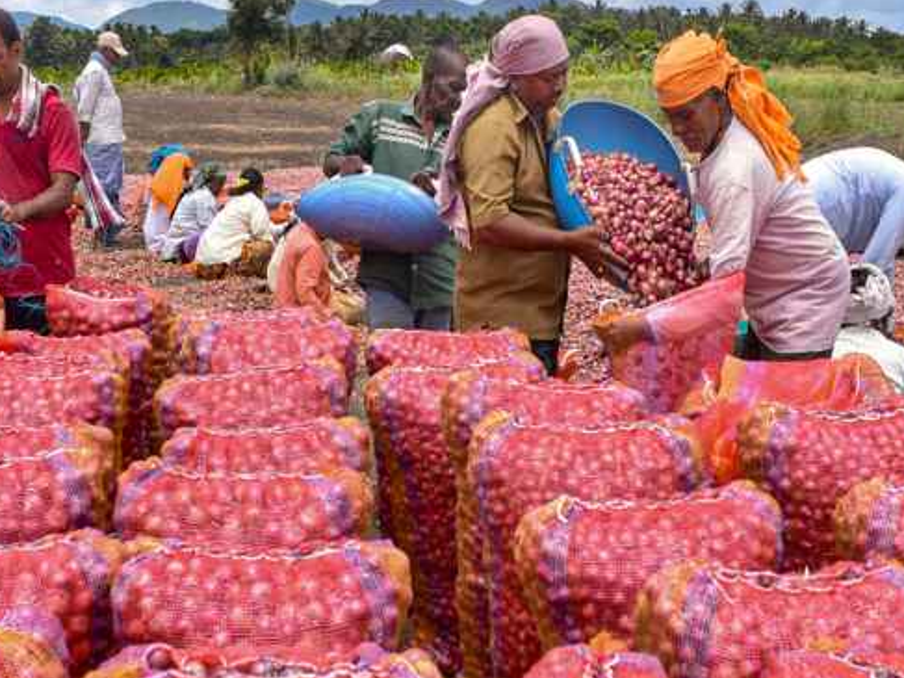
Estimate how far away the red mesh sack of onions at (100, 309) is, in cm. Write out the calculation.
Endpoints: (46, 307), (171, 307)
True size ≈ 35.0 cm
Apparent size = 171 - 46 = 125 px
Focal length ≈ 1180 px
Depth = focal length · true size / apparent size = 1180 · 35.0 / 125 = 330.4 cm
